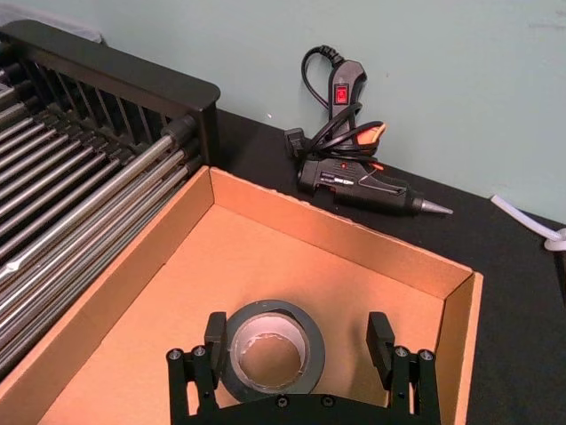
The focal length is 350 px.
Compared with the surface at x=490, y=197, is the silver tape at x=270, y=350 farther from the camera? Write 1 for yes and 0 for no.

0

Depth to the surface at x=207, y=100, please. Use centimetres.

Approximately 23.3 centimetres.

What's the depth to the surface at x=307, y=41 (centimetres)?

Approximately 27.9 centimetres.

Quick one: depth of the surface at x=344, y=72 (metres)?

Approximately 0.259 metres.

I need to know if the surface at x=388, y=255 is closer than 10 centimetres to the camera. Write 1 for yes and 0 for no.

0

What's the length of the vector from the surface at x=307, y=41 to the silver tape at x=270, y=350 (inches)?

Approximately 9.1 inches.

